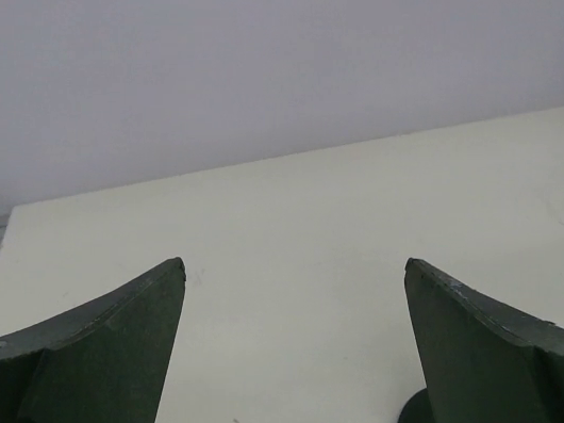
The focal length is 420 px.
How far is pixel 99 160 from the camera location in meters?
0.672

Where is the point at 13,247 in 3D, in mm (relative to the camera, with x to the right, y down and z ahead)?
(-394, 53, 623)

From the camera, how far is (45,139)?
62.9 cm

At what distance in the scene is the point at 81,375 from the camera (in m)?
0.080

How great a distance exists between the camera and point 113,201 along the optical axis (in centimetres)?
68.4

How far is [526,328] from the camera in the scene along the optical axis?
81 mm

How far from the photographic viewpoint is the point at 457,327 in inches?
3.86

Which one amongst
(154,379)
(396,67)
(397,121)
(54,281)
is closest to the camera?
(154,379)

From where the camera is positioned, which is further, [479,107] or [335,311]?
[479,107]

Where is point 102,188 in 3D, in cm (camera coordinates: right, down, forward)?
(-29.9, -3.9, 70.9)

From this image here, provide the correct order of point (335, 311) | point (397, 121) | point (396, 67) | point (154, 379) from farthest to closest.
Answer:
point (397, 121), point (396, 67), point (335, 311), point (154, 379)

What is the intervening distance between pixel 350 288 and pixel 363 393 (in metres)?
0.137

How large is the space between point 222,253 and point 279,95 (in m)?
0.266

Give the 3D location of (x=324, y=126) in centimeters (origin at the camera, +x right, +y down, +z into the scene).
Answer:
(7.4, -14.7, 72.7)

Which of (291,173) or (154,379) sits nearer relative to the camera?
(154,379)

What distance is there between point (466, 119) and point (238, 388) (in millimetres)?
647

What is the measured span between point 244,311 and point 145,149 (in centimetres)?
32.4

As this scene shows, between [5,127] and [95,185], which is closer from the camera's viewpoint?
[5,127]

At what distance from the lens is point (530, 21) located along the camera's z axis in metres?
0.677

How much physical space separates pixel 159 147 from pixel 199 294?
0.882 ft

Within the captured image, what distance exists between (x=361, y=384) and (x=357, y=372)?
0.013 meters

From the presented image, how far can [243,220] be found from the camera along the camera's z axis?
2.079 feet

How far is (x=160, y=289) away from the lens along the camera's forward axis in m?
0.124
